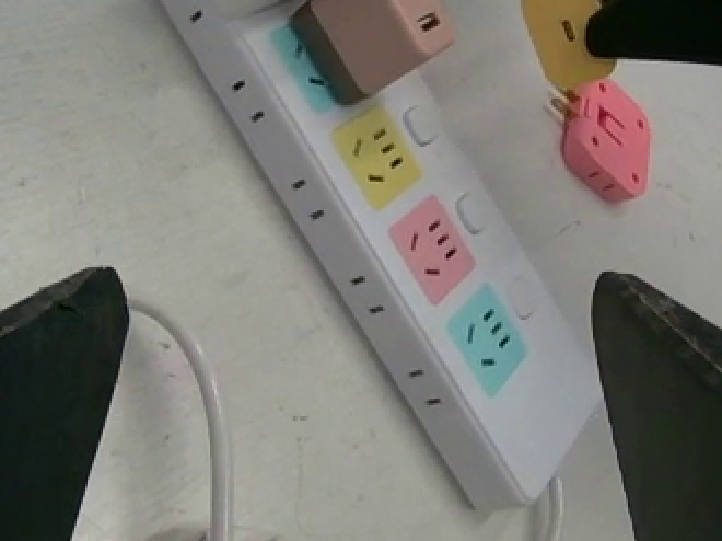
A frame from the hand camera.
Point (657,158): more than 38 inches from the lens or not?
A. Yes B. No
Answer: B. No
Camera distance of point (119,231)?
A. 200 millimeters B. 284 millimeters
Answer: B. 284 millimeters
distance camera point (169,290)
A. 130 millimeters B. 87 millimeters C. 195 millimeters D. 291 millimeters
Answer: D. 291 millimeters
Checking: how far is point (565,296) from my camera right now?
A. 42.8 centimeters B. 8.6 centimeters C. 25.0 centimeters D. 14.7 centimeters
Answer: A. 42.8 centimeters
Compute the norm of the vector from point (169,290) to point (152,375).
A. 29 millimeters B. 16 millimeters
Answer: A. 29 millimeters
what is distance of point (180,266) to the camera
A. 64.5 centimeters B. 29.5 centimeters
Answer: B. 29.5 centimeters
